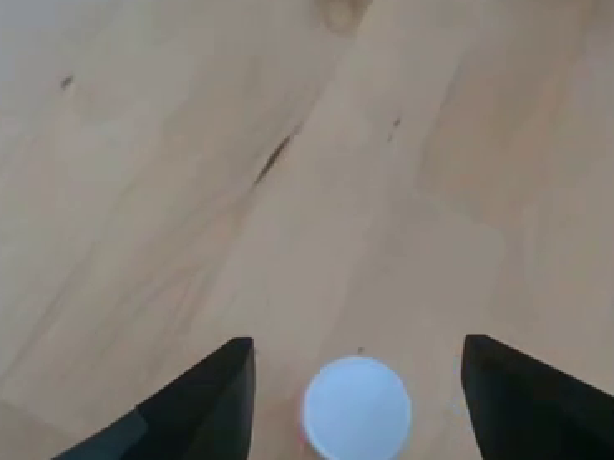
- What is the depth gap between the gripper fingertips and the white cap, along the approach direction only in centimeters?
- 1.2 cm
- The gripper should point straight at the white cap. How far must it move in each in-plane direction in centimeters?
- 0.2 cm left, 2.0 cm down
